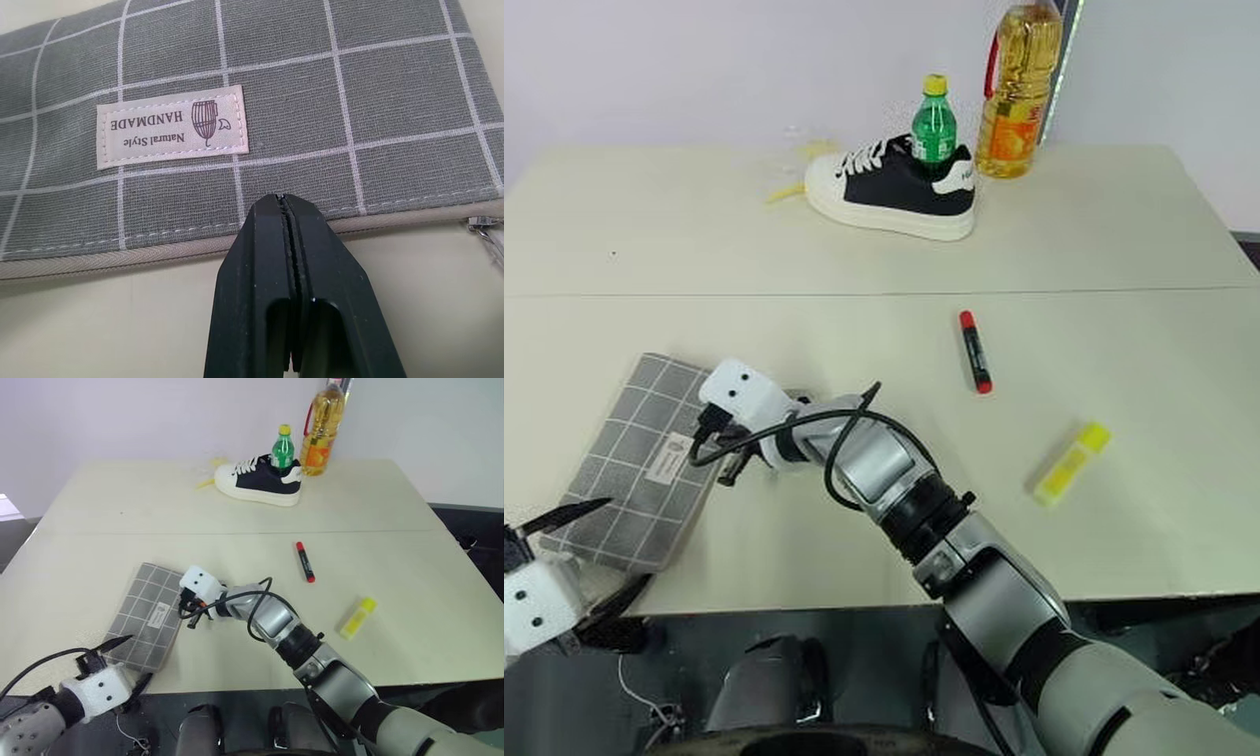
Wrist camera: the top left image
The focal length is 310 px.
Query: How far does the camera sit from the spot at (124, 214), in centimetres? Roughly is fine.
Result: 10cm
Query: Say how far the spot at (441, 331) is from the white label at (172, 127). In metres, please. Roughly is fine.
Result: 0.11m
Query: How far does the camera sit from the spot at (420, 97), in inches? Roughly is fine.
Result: 4in
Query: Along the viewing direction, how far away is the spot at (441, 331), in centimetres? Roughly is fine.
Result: 9cm
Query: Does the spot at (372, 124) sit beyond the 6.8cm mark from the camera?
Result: yes
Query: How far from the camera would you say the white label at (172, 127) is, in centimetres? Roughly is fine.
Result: 11cm
